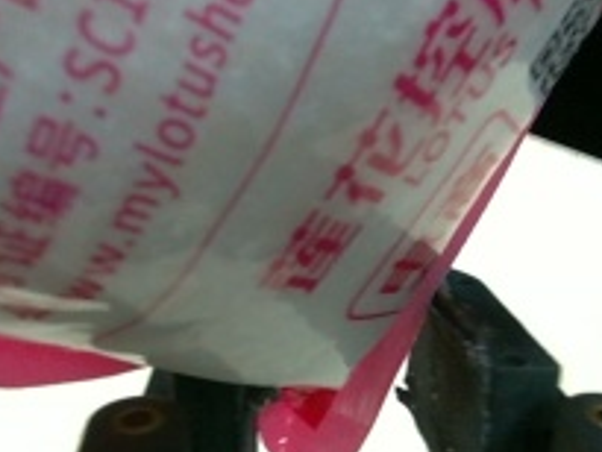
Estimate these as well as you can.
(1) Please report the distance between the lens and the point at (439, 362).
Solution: It's 0.090 m away.
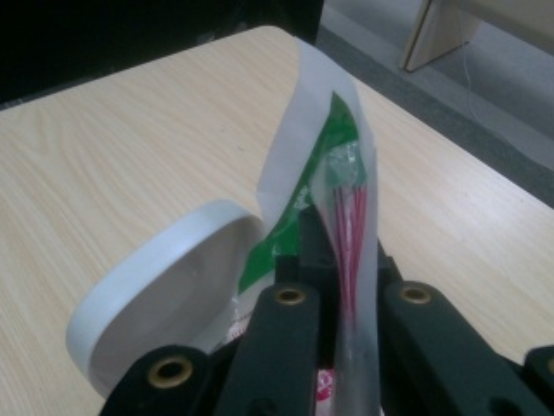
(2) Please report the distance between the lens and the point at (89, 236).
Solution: It's 0.312 m away.
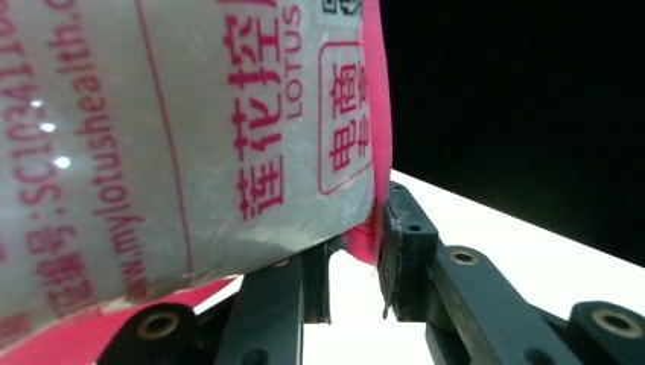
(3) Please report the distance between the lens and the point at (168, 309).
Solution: It's 0.061 m away.
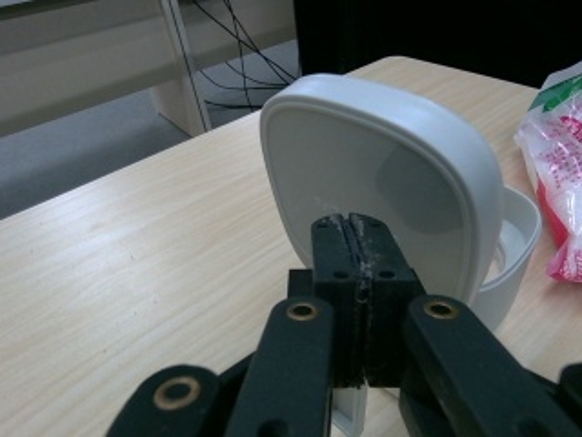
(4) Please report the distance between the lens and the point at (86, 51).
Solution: It's 1.430 m away.
